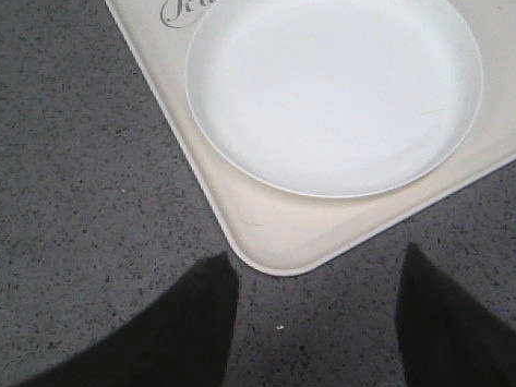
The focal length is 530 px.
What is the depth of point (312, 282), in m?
0.292
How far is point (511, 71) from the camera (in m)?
0.356
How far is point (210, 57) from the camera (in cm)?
35.1
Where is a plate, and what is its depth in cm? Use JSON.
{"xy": [334, 71], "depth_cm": 35.4}
